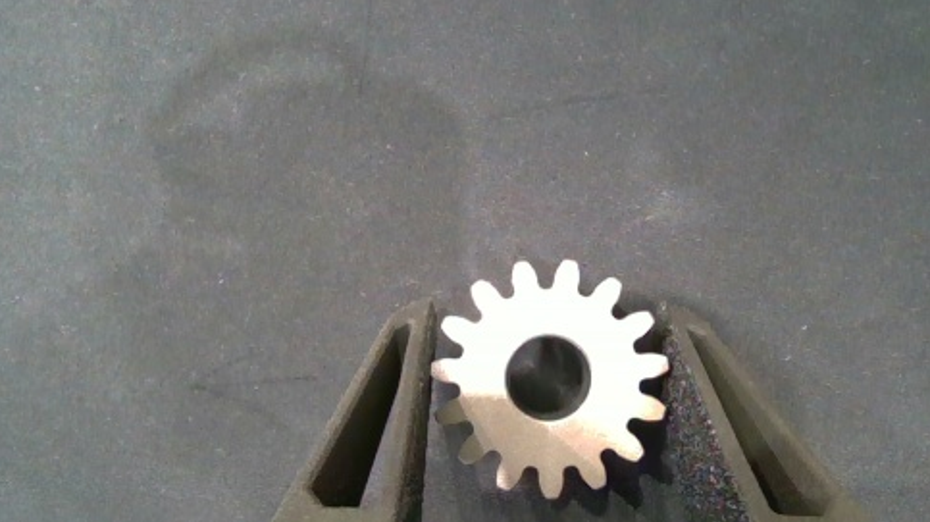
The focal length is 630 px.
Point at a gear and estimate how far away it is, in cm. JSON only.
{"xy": [549, 422], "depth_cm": 11.2}
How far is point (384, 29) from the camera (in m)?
0.139
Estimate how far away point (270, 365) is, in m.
0.138
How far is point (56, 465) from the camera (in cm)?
14.0
